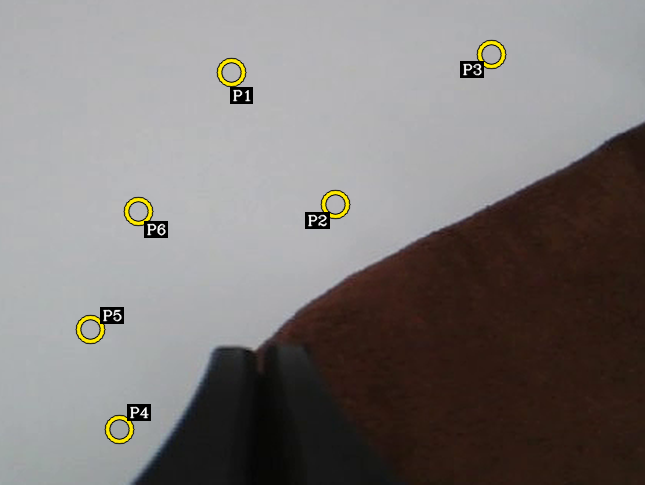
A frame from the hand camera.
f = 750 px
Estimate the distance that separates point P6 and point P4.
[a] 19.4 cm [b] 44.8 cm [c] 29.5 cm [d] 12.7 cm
d
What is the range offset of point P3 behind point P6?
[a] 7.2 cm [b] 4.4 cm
a
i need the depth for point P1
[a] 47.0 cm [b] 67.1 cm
a
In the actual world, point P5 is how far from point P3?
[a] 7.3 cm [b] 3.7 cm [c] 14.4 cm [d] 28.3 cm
d
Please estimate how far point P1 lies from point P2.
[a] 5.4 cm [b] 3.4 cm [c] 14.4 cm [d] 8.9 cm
c
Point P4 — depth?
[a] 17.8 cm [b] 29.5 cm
b
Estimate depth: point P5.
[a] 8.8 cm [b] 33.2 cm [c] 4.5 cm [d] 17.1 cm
b
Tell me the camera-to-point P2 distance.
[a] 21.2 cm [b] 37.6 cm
b
